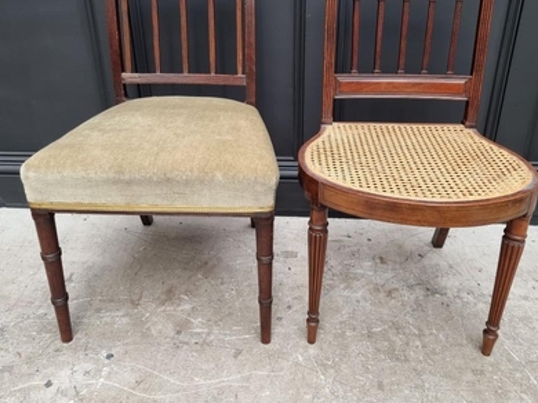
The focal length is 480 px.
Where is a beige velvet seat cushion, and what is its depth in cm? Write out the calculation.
Location: (159, 160)
Edges: (21, 171), (272, 152)
Size in the image = sqrt((272 - 21)**2 + (171 - 152)**2) = 252 px
Physical size ~ 48.1 cm
Depth = focal length * physical size / size in the image = 480 * 48.1 / 252 = 91.6 cm
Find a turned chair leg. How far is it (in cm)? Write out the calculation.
Location: (504, 278)
Edges: (484, 355), (520, 217)
Size in the image = sqrt((520 - 484)**2 + (355 - 217)**2) = 143 px
Physical size ~ 28.3 cm
Depth = focal length * physical size / size in the image = 480 * 28.3 / 143 = 95.0 cm
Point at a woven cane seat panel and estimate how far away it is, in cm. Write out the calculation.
Location: (415, 162)
Edges: (305, 151), (531, 175)
Size in the image = sqrt((531 - 305)**2 + (175 - 151)**2) = 227 px
Physical size ~ 46.1 cm
Depth = focal length * physical size / size in the image = 480 * 46.1 / 227 = 97.5 cm
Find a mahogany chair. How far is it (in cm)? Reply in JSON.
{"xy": [413, 151], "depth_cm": 101.6}
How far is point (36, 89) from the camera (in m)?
1.513
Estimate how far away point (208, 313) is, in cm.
113.9
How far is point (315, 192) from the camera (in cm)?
91.9
